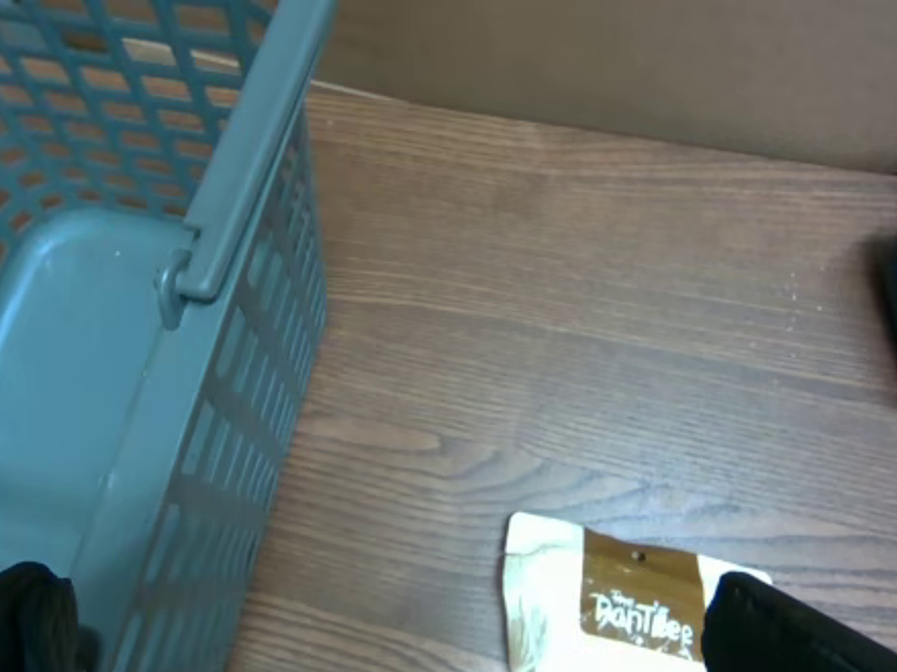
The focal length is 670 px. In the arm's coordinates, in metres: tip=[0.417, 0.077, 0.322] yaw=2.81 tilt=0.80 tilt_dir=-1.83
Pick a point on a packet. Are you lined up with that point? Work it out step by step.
Packet: at (605, 595)
Spot straight below the gripper: (415, 604)
Error right in the image ≈ 0.107 m
Error up in the image ≈ 0.006 m
Image right, in the arm's axes = (cos(yaw), sin(yaw)) = (cos(2.81), sin(2.81)) = (-0.946, 0.326)
Image up, in the arm's axes = (-sin(yaw), cos(yaw)) = (-0.326, -0.946)
Move = error right × image right + error up × image up = 0.107 × (-0.946, 0.326) + 0.006 × (-0.326, -0.946) = (-0.103, 0.029) m
Goal = tip + move = (0.417, 0.077) + (-0.103, 0.029) = (0.314, 0.106) m
Distance to move = √((-0.103)² + 0.029²) = 0.107 m
Lined up (within 0.02 m)? 0.107 ≥ 0.02, so no
